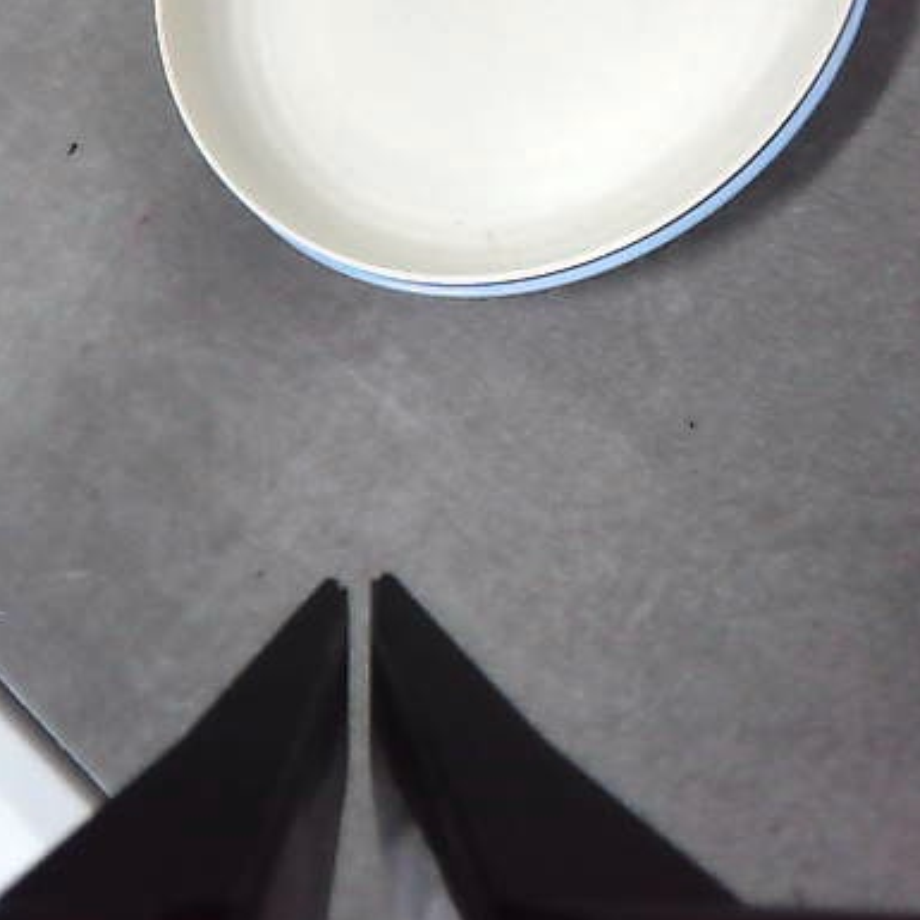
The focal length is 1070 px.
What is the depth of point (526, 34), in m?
0.324
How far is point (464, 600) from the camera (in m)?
0.300
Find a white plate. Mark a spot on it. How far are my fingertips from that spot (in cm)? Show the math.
Where the fingertips would meet: at (362, 613), depth ≈ 12.3 cm
White plate: at (486, 29), depth ≈ 33.0 cm
Forward = object depth - fingertip depth = 33.0 - 12.3 = 20.7 cm
Right of the fingertips ≈ 4.0 cm
Down from the fingertips ≈ -12.9 cm
Distance = √(forward² + right² + down²) = √(20.7² + 4.0² + (-12.9)²) = 24.7 cm
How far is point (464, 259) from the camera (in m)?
0.304
